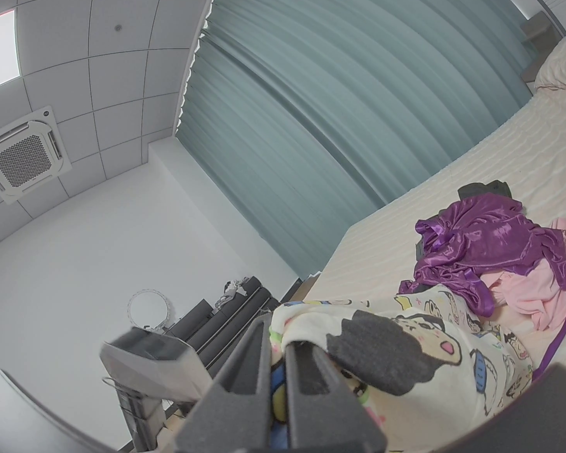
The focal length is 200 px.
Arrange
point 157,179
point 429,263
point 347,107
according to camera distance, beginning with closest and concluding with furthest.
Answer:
point 429,263, point 347,107, point 157,179

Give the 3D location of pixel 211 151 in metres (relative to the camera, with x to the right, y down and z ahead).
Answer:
(-0.935, -0.981, 2.430)

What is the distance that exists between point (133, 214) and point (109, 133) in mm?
1101

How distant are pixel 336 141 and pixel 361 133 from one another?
8.49 inches

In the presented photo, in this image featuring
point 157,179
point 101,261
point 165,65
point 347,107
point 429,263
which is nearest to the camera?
point 429,263

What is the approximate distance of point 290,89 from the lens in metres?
1.452

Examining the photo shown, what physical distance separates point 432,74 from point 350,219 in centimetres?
135.1

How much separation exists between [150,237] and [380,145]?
108.27 inches

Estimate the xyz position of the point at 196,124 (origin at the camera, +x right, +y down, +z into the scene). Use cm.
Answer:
(-114.0, -133.4, 231.7)

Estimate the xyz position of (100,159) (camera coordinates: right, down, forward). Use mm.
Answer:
(-2348, -823, 1897)

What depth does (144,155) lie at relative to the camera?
2.545 m

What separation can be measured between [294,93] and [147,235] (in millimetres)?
2402

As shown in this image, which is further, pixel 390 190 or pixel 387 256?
pixel 390 190

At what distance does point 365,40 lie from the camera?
0.966 meters

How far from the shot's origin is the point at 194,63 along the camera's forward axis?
5.860 ft

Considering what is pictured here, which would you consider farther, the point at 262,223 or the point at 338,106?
the point at 262,223

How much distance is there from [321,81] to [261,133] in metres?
0.800

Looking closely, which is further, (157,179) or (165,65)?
(157,179)

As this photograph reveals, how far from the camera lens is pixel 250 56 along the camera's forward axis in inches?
56.55

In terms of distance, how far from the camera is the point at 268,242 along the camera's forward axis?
9.039ft

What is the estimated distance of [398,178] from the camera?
139.5cm

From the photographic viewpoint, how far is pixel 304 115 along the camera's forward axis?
152.7cm

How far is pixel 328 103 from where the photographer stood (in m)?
1.372
